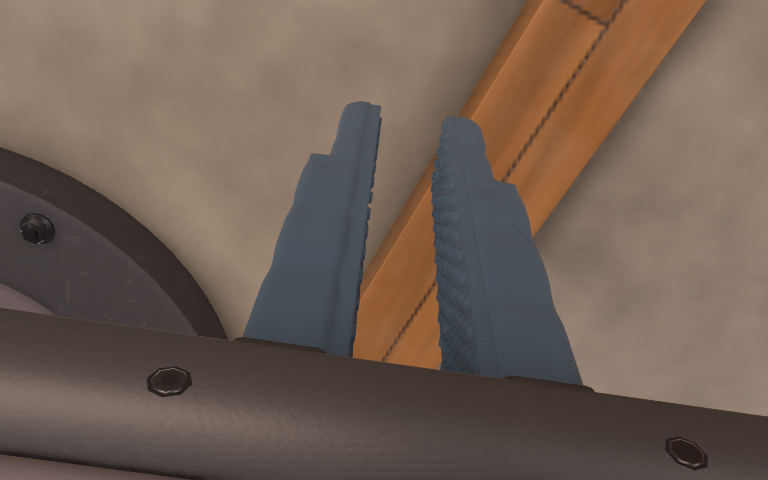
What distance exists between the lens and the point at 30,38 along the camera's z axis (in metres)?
0.476

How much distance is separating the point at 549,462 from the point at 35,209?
507mm

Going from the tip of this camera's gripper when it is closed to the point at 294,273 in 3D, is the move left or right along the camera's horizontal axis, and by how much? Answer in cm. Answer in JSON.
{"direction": "left", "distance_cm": 2.3}

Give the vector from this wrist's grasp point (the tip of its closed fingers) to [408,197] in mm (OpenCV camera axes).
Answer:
(12, -5, 320)

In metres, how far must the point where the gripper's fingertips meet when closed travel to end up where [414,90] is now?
0.289

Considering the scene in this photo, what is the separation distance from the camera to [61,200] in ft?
1.640

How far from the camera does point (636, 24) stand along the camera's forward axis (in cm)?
41.7

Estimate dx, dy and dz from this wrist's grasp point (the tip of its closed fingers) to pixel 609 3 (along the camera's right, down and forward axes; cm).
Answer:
(13.4, -11.8, 20.5)

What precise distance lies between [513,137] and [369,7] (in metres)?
0.134

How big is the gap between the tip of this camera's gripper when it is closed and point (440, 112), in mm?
295

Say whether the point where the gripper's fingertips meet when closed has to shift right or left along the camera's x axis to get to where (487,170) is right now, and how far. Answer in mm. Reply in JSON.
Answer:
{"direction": "right", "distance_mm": 19}

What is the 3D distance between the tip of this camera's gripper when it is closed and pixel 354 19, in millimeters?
285

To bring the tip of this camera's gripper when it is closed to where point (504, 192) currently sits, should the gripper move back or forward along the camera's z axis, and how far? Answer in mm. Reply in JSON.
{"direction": "back", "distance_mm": 50}

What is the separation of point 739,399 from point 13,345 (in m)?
0.672

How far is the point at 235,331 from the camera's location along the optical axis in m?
0.599

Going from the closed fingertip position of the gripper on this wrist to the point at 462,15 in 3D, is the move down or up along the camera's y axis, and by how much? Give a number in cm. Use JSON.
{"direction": "up", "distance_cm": 12.6}

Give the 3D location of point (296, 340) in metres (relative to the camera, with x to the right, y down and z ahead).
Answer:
(-0.013, 0.015, 0.097)

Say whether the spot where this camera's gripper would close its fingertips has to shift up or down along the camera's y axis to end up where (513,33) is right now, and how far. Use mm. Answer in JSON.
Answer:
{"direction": "up", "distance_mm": 110}

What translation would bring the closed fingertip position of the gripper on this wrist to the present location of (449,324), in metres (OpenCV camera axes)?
(0.006, 0.046, -0.075)

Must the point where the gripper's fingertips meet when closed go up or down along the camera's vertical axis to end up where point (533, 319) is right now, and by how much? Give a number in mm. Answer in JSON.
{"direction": "down", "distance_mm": 43}
